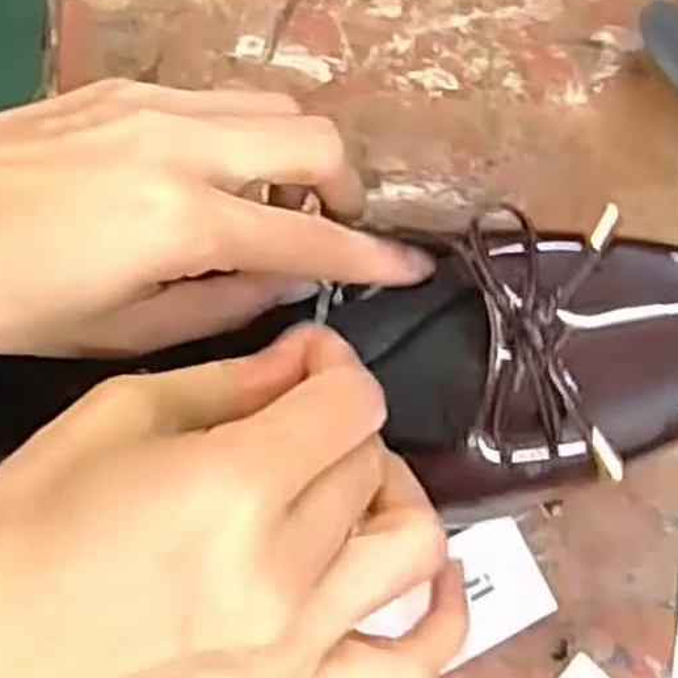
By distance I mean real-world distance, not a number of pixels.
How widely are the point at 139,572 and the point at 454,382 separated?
4.88 inches

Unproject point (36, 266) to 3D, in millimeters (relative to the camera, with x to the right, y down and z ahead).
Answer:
(-75, -18, 251)

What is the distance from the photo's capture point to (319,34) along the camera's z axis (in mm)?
400

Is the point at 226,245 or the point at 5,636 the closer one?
the point at 5,636

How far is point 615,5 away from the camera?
388 mm

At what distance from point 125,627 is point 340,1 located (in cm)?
27.8

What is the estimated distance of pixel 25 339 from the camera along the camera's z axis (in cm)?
26.5

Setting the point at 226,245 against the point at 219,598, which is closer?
the point at 219,598

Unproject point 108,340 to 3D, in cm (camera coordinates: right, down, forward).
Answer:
(-6.2, 0.0, 27.2)

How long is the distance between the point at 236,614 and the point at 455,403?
11.5cm

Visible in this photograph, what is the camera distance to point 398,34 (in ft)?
1.302

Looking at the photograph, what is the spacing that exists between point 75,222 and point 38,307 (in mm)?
24

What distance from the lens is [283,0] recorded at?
402mm

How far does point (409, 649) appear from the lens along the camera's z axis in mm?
231

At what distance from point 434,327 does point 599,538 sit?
0.123m

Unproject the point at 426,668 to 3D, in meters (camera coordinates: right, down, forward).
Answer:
(0.021, 0.076, 0.231)

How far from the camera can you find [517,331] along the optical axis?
0.256m

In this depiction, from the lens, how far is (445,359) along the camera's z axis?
0.299 meters

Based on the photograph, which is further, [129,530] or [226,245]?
[226,245]

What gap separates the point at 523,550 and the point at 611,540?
33 millimetres

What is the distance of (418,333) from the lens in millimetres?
300
